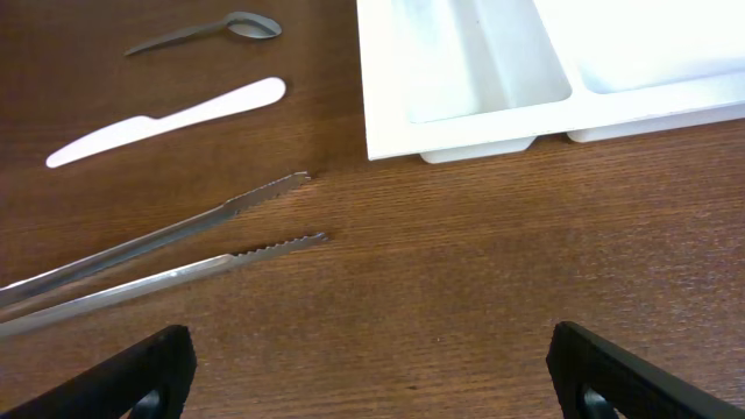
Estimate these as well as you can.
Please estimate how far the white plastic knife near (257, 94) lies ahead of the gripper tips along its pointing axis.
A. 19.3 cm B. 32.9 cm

A.

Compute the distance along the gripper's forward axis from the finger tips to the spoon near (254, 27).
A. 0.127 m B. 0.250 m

B.

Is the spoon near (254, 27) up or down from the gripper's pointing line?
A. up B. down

A.

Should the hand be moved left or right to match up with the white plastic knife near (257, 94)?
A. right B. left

B.

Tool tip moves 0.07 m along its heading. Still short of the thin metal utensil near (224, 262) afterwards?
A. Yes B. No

A.

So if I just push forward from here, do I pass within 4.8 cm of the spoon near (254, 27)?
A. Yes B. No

B.

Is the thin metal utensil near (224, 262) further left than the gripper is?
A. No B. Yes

B.

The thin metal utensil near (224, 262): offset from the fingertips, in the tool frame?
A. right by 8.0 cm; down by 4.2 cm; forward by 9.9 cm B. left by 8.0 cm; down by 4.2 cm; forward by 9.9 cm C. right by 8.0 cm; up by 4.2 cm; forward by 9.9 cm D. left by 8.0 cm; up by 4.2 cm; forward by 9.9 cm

B.

